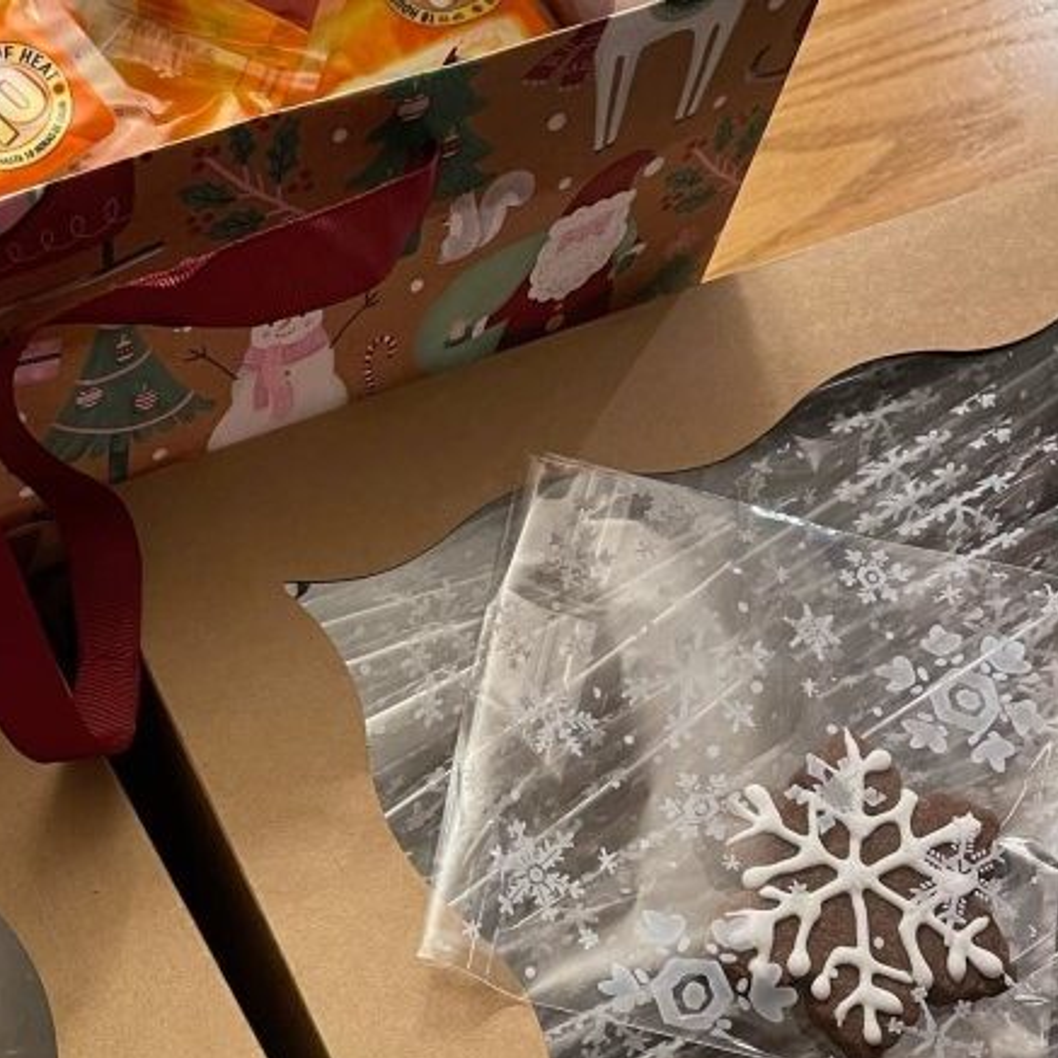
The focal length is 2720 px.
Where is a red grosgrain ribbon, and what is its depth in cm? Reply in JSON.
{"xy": [71, 492], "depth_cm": 47.1}
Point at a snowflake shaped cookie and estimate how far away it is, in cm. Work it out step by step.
Location: (865, 897)
Edges: (795, 783), (930, 1003)
Span in the image = sqrt((930 - 795)**2 + (1003 - 783)**2) = 258 px
Actual span ~ 4.6 cm
Distance from the camera = focal length * actual span / span in the image = 2720 * 4.6 / 258 = 48.5 cm
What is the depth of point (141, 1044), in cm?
45.9
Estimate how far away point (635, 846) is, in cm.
49.2
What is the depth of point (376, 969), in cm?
46.8
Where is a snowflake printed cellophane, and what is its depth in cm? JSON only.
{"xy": [729, 715], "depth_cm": 50.1}
